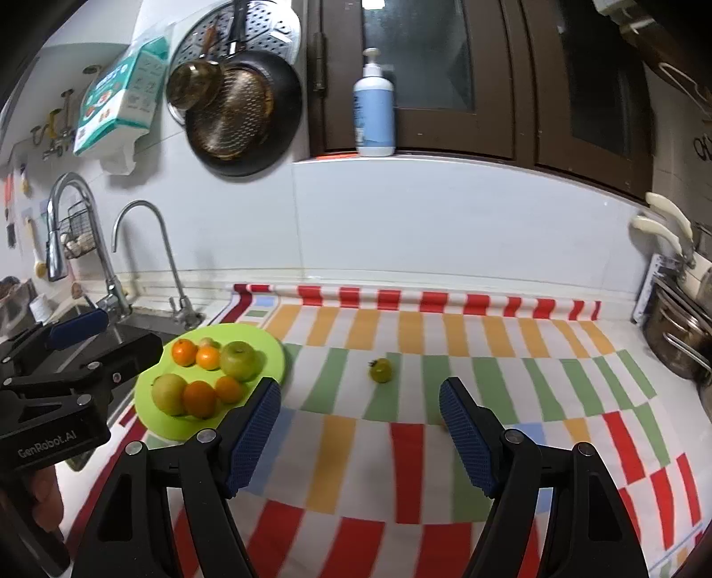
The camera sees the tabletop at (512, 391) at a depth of 29 cm.
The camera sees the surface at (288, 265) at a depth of 48 cm.
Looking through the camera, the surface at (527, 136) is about 35 cm away.
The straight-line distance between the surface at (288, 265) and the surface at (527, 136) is 50 cm.
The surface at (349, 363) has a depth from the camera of 35 cm.
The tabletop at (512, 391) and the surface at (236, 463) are 32 cm apart.
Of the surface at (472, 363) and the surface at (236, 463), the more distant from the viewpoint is the surface at (472, 363).
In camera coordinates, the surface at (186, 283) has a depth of 52 cm.
